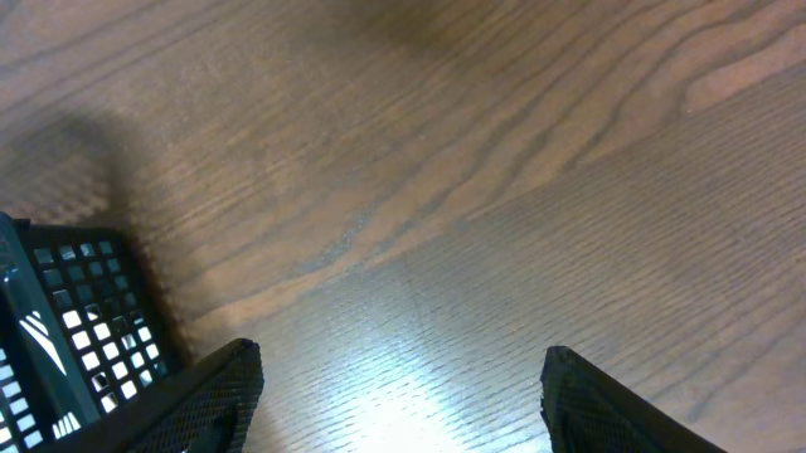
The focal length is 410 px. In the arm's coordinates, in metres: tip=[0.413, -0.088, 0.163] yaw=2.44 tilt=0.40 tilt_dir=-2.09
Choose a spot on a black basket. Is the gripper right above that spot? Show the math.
Black basket: pixel (88, 351)
Going straight down, the gripper lands at: (420, 267)
Error right in the picture ≈ -0.173 m
Error up in the picture ≈ -0.038 m
Picture right, in the arm's axes = (cos(yaw), sin(yaw)) = (cos(2.44), sin(2.44)) = (-0.764, 0.645)
Picture up, in the arm's axes = (-sin(yaw), cos(yaw)) = (-0.645, -0.764)
Move = error right · picture right + error up · picture up = -0.173 · (-0.764, 0.645) + (-0.038) · (-0.645, -0.764) = (0.157, -0.083) m
Goal = tip + move = (0.413, -0.088) + (0.157, -0.083) = (0.570, -0.171) m
Distance to move = √(0.157² + (-0.083)²) = 0.178 m
Lined up (within 0.02 m)? 0.178 ≥ 0.02, so no
